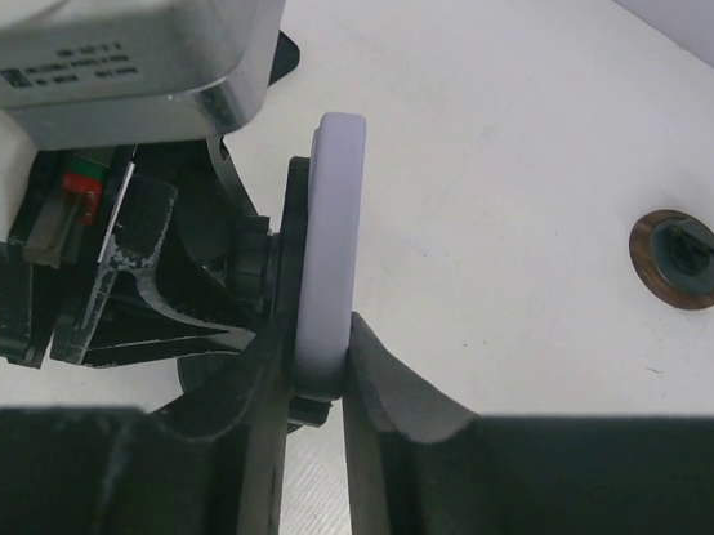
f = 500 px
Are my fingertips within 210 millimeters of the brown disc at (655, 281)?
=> no
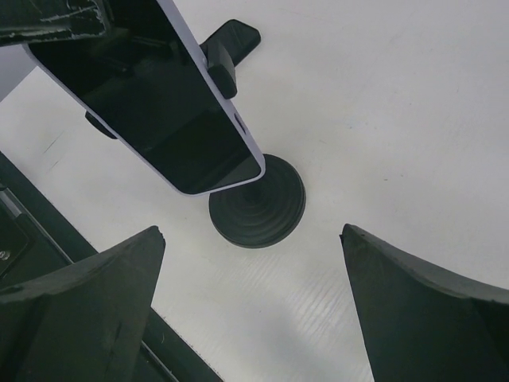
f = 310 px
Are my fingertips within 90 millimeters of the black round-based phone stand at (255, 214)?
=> no
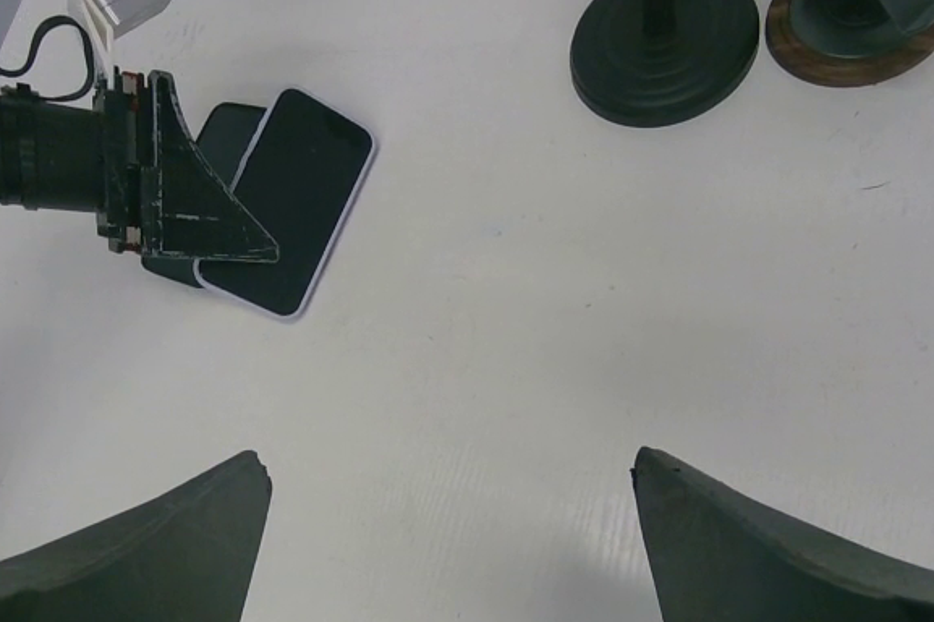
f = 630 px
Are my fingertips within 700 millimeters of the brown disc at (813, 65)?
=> yes
